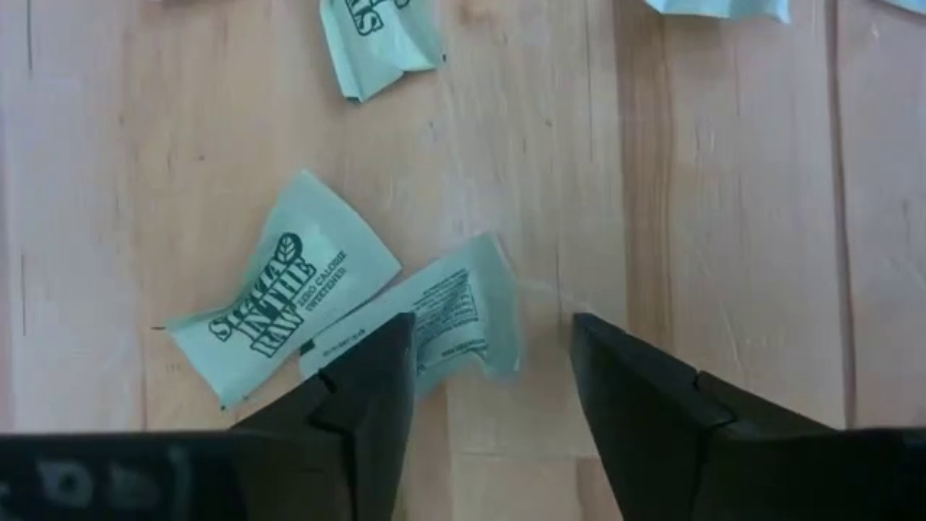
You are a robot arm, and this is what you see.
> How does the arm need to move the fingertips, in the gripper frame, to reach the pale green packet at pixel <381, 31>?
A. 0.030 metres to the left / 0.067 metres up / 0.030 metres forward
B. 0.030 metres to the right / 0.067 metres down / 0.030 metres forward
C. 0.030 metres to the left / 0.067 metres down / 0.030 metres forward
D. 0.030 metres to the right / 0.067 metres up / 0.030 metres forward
A
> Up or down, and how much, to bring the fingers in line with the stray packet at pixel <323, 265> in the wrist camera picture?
0.012 metres up
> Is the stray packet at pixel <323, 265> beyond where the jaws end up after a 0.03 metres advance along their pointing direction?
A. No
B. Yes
A
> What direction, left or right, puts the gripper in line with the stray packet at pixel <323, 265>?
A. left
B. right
A
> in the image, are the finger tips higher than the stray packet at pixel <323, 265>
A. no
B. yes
A
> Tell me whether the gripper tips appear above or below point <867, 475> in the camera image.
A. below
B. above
B
